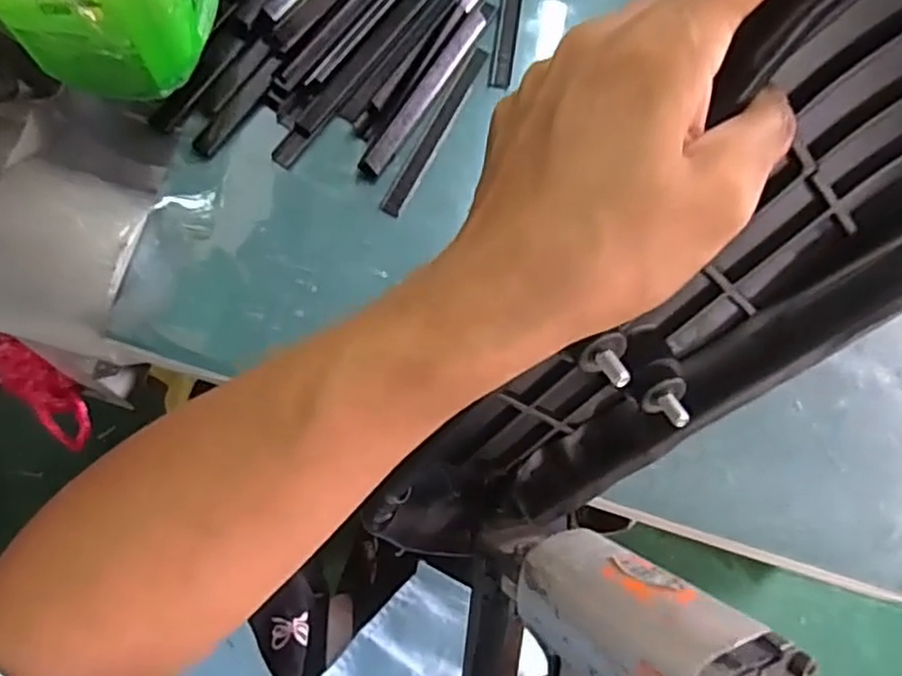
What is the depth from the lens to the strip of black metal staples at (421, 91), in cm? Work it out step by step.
Edges: (484, 15), (362, 175)
Actual size across the view ≈ 10.6 cm
Size in the image = √((484 - 362)² + (175 - 15)²) = 201 px
Focal length ≈ 690 px
Distance from the camera = focal length · actual size / size in the image = 690 · 10.6 / 201 = 36.4 cm
